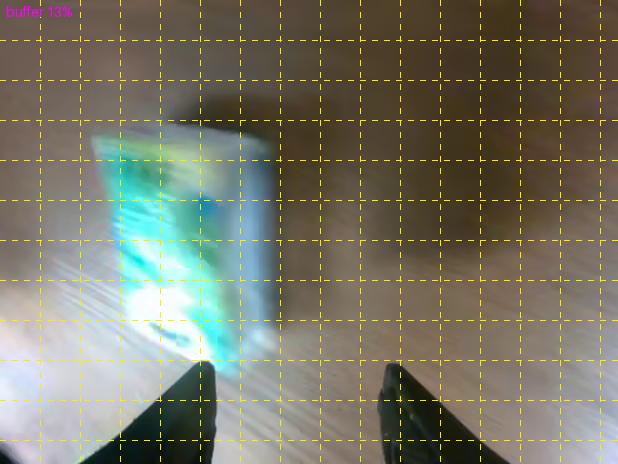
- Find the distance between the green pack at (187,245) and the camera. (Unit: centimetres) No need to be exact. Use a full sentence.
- The scene depth at the green pack at (187,245) is 12 cm.
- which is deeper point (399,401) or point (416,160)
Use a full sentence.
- Of point (399,401) and point (416,160), the more distant from the viewpoint is point (416,160).
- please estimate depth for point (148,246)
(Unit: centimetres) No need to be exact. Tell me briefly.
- The z-distance from the camera to point (148,246) is 13 cm.
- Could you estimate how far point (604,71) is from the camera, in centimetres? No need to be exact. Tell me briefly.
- The range from the camera to point (604,71) is 8 cm.
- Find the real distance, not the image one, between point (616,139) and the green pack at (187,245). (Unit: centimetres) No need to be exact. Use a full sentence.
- Point (616,139) and the green pack at (187,245) sit about 11 cm from each other.
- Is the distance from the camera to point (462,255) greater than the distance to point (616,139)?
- yes
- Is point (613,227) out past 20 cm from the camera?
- no
